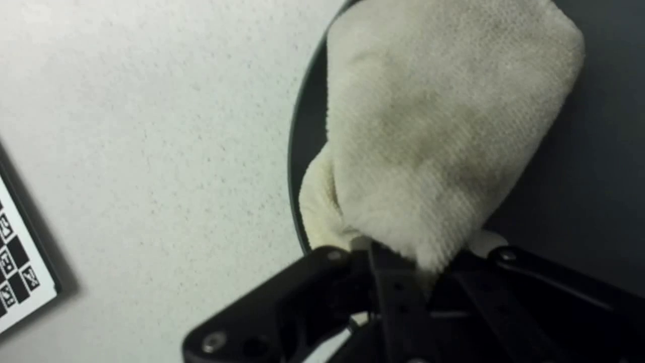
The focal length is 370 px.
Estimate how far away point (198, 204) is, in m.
0.290
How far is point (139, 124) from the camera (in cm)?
29.4
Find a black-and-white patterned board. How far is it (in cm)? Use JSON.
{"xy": [19, 262], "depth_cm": 38.8}
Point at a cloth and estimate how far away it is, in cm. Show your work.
Pixel: (443, 116)
Edge pixels: (327, 112), (536, 149)
Size in the image = √((536 − 327)² + (149 − 112)²) = 212 px
True size ≈ 7.4 cm
Depth = focal length × true size / size in the image = 370 × 7.4 / 212 = 12.9 cm
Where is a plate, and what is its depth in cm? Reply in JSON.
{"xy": [590, 186], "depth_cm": 18.0}
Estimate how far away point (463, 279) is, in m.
0.101
